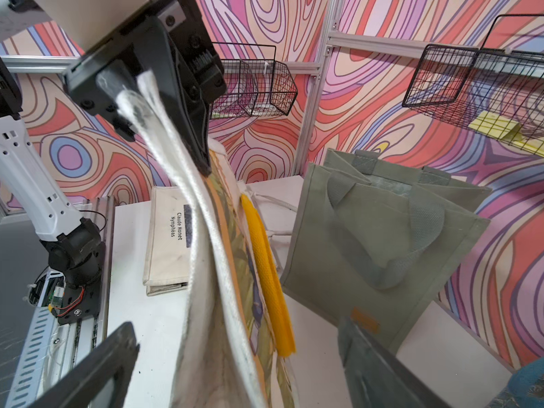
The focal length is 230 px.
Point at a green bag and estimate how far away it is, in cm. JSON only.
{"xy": [387, 227], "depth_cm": 36.7}
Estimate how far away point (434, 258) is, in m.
0.344
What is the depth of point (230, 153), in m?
0.861
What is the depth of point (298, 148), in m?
0.955
